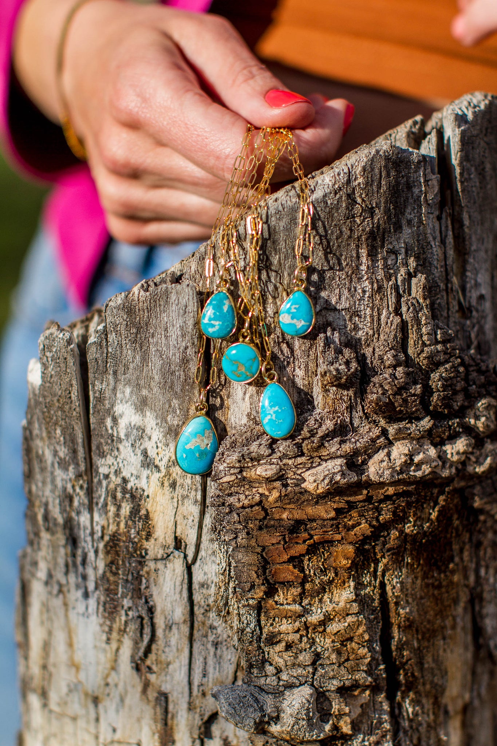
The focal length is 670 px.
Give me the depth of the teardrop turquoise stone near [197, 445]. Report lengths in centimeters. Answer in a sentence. The teardrop turquoise stone near [197, 445] is at a depth of 23.7cm.
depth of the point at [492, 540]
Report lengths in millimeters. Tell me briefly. The camera is separated from the point at [492, 540] by 274mm.
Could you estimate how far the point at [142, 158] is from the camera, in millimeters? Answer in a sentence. The camera sees the point at [142, 158] at a depth of 271mm.
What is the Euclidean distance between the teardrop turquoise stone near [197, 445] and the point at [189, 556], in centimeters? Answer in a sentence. The direct distance between the teardrop turquoise stone near [197, 445] and the point at [189, 556] works out to 4.4cm.
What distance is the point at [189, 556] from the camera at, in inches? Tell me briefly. The depth of the point at [189, 556] is 9.8in.
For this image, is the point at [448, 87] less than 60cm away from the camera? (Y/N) Y
